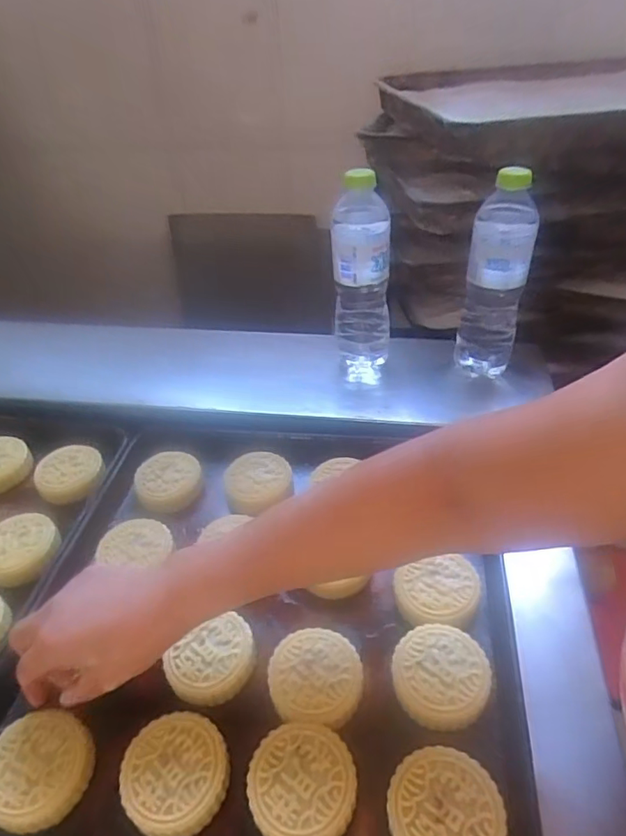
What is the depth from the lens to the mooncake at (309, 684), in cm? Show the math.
Opposite edges: (315, 628), (315, 723)
True span across the view ≈ 7.3 cm
Span in pixels = 723 - 628 = 95 px
Focal length ≈ 540 px
Depth = focal length · true span / span in pixels = 540 · 7.3 / 95 = 41.5 cm
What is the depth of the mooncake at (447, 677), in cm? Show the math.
Opposite edges: (441, 624), (441, 731)
True span across the view ≈ 8.1 cm
Span in pixels = 731 - 624 = 107 px
Depth = focal length · true span / span in pixels = 540 · 8.1 / 107 = 40.9 cm
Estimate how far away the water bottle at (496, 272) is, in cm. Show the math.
Opposite edges: (516, 166), (480, 375)
True span across the view ≈ 23.6 cm
Span in pixels = √((516 - 480)² + (375 - 166)²) = 212 px
Depth = focal length · true span / span in pixels = 540 · 23.6 / 212 = 60.1 cm
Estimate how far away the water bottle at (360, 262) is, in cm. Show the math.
Opposite edges: (361, 167), (360, 383)
True span across the view ≈ 24.4 cm
Span in pixels = √((361 - 360)² + (383 - 167)²) = 216 px
Depth = focal length · true span / span in pixels = 540 · 24.4 / 216 = 61.0 cm
